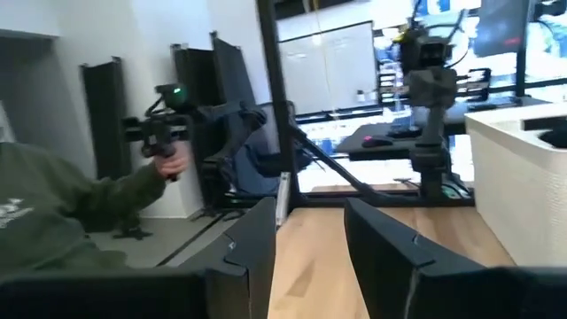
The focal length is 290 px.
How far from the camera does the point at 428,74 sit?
0.474 m

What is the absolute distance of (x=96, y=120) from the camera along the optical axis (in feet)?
7.191

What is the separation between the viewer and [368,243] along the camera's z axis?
0.083m

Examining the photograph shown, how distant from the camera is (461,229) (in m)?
0.587

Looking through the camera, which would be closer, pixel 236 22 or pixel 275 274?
pixel 275 274

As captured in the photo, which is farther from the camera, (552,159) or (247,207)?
(247,207)

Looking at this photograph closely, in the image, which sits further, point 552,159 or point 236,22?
point 236,22

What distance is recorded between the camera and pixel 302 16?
272.5 cm

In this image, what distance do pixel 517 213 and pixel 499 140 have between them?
0.110 m

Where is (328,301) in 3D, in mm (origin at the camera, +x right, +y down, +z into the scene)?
(61, 220, 445)

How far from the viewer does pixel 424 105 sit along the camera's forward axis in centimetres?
46.4

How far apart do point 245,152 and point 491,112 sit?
7.288 ft

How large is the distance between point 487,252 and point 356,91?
2450mm

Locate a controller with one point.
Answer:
(168, 151)

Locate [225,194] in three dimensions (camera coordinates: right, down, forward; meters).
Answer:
(-0.206, 0.111, 0.932)

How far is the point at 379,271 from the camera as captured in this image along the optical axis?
2.99 inches

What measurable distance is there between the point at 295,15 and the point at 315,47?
0.358m

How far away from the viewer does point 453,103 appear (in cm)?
48.2
